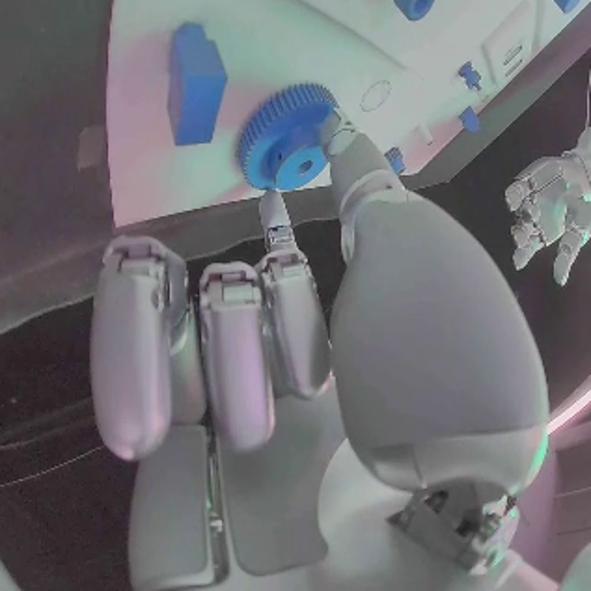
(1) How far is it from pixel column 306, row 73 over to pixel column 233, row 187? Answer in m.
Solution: A string stretched from pixel column 306, row 73 to pixel column 233, row 187 would measure 0.073m.
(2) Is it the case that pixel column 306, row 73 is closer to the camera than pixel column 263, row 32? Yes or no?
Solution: No
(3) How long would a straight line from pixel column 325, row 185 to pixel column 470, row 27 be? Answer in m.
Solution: The estimated distance from pixel column 470, row 27 to pixel column 325, row 185 is 0.160m.
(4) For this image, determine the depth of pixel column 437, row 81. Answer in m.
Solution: The camera's distance to pixel column 437, row 81 comes out to 0.142m.
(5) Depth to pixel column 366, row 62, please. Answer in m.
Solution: Looking through the camera, pixel column 366, row 62 is about 0.103m away.
